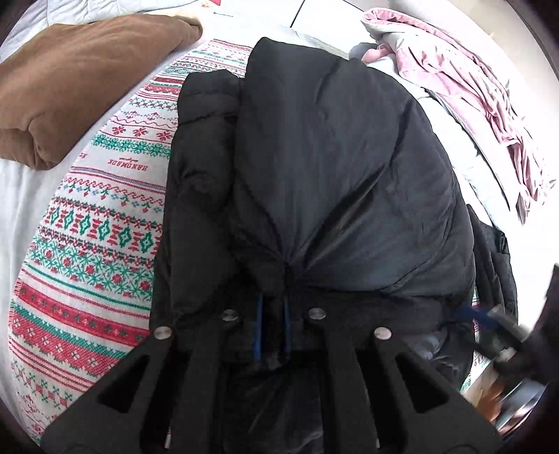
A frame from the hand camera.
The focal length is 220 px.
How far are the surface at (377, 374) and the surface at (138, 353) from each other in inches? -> 3.3 inches
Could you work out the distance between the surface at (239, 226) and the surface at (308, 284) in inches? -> 2.2 inches
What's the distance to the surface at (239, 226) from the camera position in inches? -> 4.7 inches
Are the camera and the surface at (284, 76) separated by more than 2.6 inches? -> Yep
